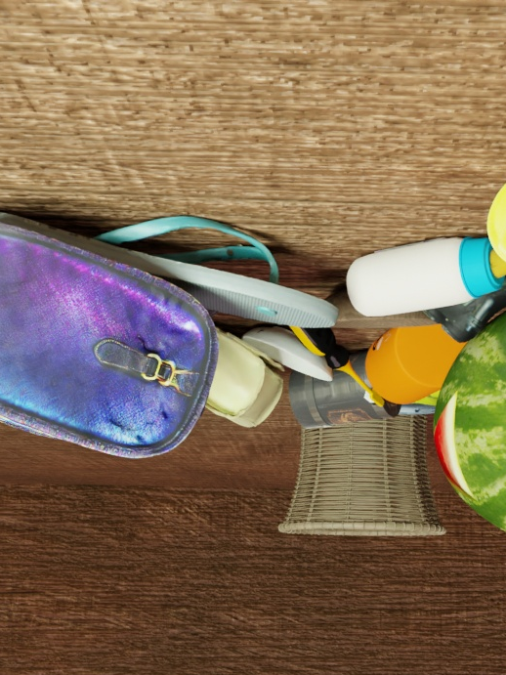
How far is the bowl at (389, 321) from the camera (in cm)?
78.1
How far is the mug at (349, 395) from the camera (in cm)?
103.6
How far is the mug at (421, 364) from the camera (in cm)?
89.4
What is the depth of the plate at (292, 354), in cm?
92.9
